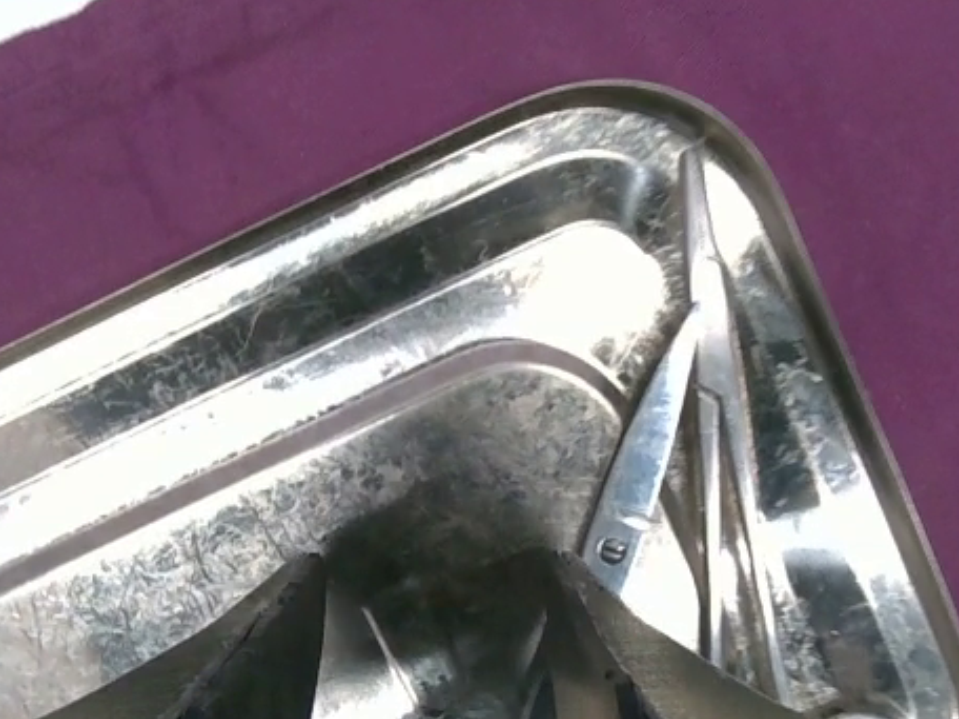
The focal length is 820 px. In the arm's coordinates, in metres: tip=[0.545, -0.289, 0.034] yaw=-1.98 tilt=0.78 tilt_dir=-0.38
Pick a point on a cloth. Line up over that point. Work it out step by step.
Cloth: pixel (928, 74)
Going straight down, the gripper lands at: (439, 558)
Gap right in the picture ~ 0.088 m
Gap up in the picture ~ 0.088 m
Picture right, in the arm's axes = (cos(yaw), sin(yaw)) = (cos(-1.98), sin(-1.98)) = (-0.398, -0.917)
Picture up, in the arm's axes = (-sin(yaw), cos(yaw)) = (0.917, -0.398)
Move = gap right * picture right + gap up * picture up = 0.088 * (-0.398, -0.917) + 0.088 * (0.917, -0.398) = (0.046, -0.116) m
Goal = tip + move = (0.545, -0.289) + (0.046, -0.116) = (0.591, -0.405) m
Length of the move = sqrt(0.046**2 + (-0.116)**2) = 0.125 m
Lined up already (within 0.02 m)? 0.125 >= 0.02, so no
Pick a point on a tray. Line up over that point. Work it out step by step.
Tray: pixel (388, 379)
Going straight down, the gripper lands at: (439, 558)
Gap right in the picture ~ -0.009 m
Gap up in the picture ~ 0.033 m
Picture right, in the arm's axes = (cos(yaw), sin(yaw)) = (cos(-1.98), sin(-1.98)) = (-0.398, -0.917)
Picture up, in the arm's axes = (-sin(yaw), cos(yaw)) = (0.917, -0.398)
Move = gap right * picture right + gap up * picture up = -0.009 * (-0.398, -0.917) + 0.033 * (0.917, -0.398) = (0.034, -0.005) m
Goal = tip + move = (0.545, -0.289) + (0.034, -0.005) = (0.579, -0.294) m
Length of the move = sqrt(0.034**2 + (-0.005)**2) = 0.034 m
Lined up already (within 0.02 m)? 0.034 >= 0.02, so no
